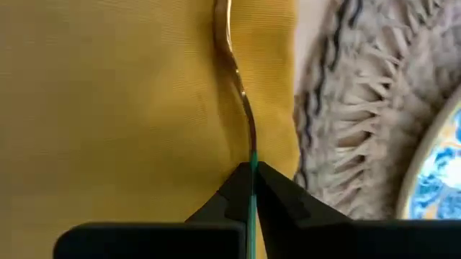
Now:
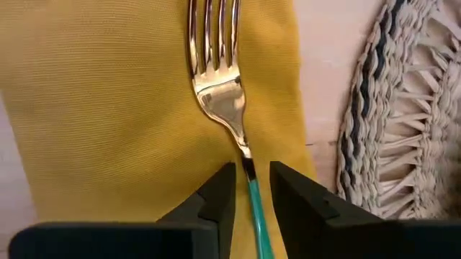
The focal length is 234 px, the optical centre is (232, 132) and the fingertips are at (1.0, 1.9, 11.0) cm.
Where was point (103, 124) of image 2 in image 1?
out of view
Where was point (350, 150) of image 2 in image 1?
[311, 108]
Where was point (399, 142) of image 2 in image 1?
[360, 106]
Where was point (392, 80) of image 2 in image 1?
[365, 33]
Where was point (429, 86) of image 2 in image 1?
[398, 48]
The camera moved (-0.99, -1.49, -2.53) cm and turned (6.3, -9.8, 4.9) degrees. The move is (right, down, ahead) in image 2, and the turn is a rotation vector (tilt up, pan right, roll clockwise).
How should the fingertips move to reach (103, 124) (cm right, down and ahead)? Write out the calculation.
Match in image 1: out of view, so can't triangulate
Estimated depth ≈ 9.2 cm
Right of the camera = (x - centre x) × depth / focal length = (103 - 232) × 9.2 / 234 = -5.1 cm
Down from the camera = (y - centre y) × depth / focal length = (124 - 132) × 9.2 / 234 = -0.3 cm
Offset = (right, down, depth) - fingertips = (-5.1, -0.3, 9.2) - (1.0, 1.9, 11.0) = (-6.1, -2.2, -1.8) cm
Would the fingertips close on that exact spot? no
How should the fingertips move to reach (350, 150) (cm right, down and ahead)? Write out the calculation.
Match in image 1: (311, 108)
Lens distortion: small
With the camera's turn undone = (311, 108) rotated by (-6.3, 9.8, -4.9) degrees = (357, 124)
Parallax in y = 124 - 150 = -26 px
Pixels from centre = 124 - 132 = -8 px
Depth = (focal length × move down - pixels from centre × move ahead) / parallax = (234 × (-1.49) - (-8) × (-2.53)) / (-26) = (-348.66 - 20.24) / (-26) = -368.9 / (-26) = 14.2 cm
Right of the camera = (x - centre x) × depth / focal length = (350 - 232) × 14.2 / 234 = 7.2 cm
Down from the camera = (y - centre y) × depth / focal length = (150 - 132) × 14.2 / 234 = 1.1 cm
Offset = (right, down, depth) - fingertips = (7.2, 1.1, 14.2) - (1.0, 1.9, 11.0) = (6.2, -0.8, 3.2) cm
Would the fingertips close on that exact spot? no
